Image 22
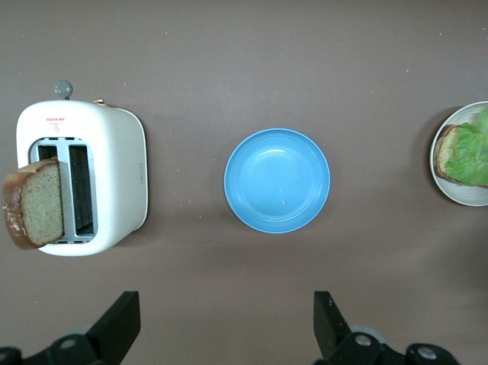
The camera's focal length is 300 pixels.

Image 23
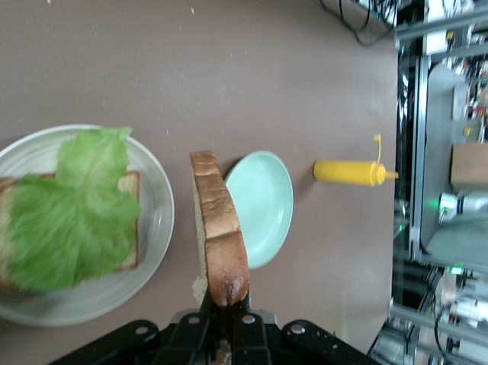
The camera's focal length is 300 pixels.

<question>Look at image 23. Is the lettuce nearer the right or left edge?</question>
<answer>left</answer>
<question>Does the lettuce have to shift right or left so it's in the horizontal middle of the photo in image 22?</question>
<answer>left</answer>
